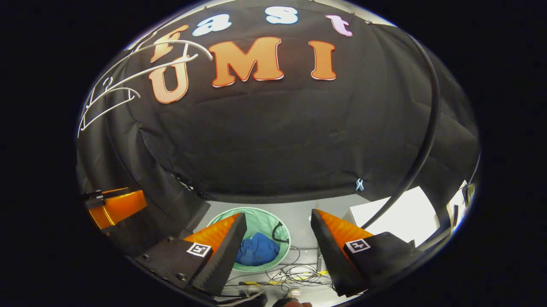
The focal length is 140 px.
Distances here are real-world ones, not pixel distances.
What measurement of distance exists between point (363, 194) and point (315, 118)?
3.203 ft

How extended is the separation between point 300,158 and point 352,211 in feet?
1.85

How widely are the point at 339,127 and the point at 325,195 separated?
2.343ft

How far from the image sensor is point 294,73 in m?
0.60

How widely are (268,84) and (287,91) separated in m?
0.11

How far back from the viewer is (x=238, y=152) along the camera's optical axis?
0.87m

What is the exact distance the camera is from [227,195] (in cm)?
115.3

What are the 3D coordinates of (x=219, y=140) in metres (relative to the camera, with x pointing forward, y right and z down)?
(0.802, -0.342, -0.116)

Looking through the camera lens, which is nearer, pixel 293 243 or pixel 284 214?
pixel 293 243

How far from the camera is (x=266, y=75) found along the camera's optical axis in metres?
0.59

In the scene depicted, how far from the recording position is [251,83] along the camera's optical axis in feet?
2.01

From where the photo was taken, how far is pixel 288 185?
1.08m

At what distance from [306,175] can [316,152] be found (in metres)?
0.24

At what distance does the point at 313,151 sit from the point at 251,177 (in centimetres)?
50.2

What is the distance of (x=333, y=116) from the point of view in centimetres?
75.1

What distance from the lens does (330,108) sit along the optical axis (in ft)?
2.37

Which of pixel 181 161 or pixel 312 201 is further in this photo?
pixel 312 201

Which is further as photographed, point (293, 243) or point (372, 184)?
point (372, 184)

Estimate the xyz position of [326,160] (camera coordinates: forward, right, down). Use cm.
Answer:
(94.6, 37.8, 2.7)

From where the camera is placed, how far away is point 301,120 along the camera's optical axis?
0.76 metres

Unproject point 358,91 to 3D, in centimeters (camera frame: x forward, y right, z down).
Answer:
(64.1, 52.3, -46.2)
